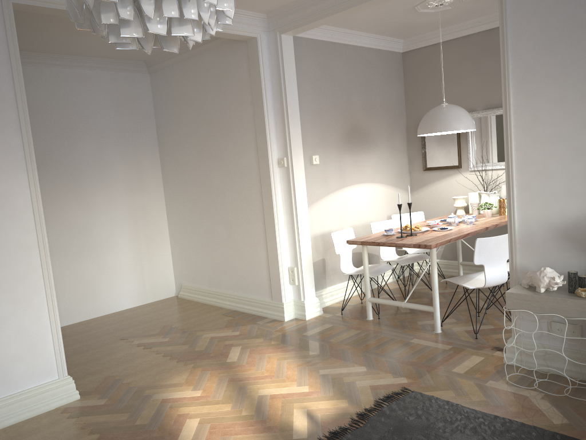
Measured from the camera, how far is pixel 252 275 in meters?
5.11

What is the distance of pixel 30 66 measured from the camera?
507cm

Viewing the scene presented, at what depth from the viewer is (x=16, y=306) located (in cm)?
323

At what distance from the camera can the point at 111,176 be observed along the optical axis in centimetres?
567

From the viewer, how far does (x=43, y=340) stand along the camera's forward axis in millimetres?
3345

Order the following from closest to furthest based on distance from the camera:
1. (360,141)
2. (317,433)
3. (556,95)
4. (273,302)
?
(317,433) < (556,95) < (273,302) < (360,141)

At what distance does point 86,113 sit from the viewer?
546 centimetres

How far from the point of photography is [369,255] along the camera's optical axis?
5.72 metres

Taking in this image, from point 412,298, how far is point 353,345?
1419 mm

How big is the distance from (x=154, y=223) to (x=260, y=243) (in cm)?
174

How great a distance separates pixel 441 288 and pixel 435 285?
147 centimetres

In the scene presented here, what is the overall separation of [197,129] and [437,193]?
9.40 feet

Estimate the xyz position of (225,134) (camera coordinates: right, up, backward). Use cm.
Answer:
(-67, 93, -509)

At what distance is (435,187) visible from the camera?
6.01 meters

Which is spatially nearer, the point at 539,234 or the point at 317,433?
the point at 317,433

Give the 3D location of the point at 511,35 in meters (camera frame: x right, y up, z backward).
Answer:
(1.34, 1.18, -3.11)

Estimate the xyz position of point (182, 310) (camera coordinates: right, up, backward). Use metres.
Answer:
(-1.21, -0.90, -5.56)

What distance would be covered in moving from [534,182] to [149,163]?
430 centimetres

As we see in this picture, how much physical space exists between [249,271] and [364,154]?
1.83 m

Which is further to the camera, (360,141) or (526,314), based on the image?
(360,141)

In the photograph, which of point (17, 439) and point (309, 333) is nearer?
point (17, 439)

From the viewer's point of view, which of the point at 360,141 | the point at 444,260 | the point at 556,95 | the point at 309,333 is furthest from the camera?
the point at 444,260

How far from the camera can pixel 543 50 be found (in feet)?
9.81
